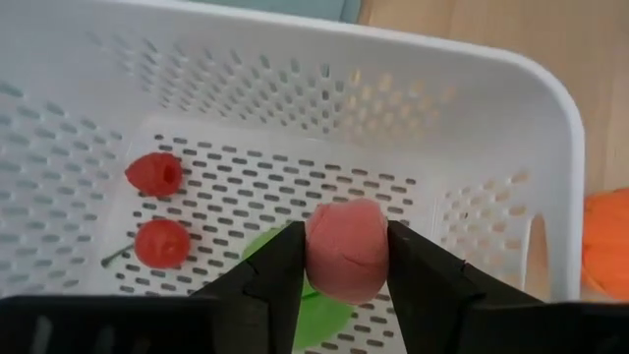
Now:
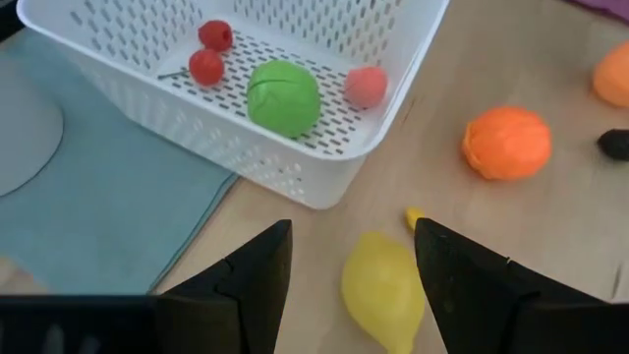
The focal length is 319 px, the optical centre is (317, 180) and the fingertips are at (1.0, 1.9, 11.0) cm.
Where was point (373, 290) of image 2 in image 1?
out of view
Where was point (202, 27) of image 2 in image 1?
[130, 167]
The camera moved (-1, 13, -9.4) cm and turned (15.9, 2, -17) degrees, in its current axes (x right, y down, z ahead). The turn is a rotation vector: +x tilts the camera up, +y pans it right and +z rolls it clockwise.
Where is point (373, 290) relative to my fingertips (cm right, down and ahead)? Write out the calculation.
Same point in image 1: out of view, so can't triangulate
Depth by eye ≈ 15.2 cm
Right of the camera = (x − centre x) × depth ÷ focal length = (373 − 317) × 15.2 ÷ 319 = 2.7 cm
Down from the camera = (y − centre y) × depth ÷ focal length = (290 − 180) × 15.2 ÷ 319 = 5.2 cm
Offset = (right, down, depth) − fingertips = (2.7, 5.2, 15.2) − (1.0, 1.9, 11.0) = (1.7, 3.3, 4.2) cm
Would closing now pinch that exact spot? no
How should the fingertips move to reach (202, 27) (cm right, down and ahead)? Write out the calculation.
Same point in image 1: (130, 167)
Lens distortion: small
Without the rotation = (130, 167) rotated by (-15.9, -2, 17) degrees = (113, 198)
Parallax in y = 198 − 27 = 171 px
Pixels from centre = 198 − 180 = 18 px
Depth = (focal length × move down − pixels from centre × move ahead) ÷ parallax = (319 × 13 − 18 × (-9.4)) ÷ 171 = (4147 − (-169.2)) ÷ 171 = 4316.2 ÷ 171 = 25.2 cm
Right of the camera ≈ -9.2 cm
Down from the camera ≈ -12.3 cm
Offset = (right, down, depth) − fingertips = (-9.2, -12.3, 25.2) − (1.0, 1.9, 11.0) = (-10.2, -14.2, 14.2) cm
Would closing now pinch that exact spot? no
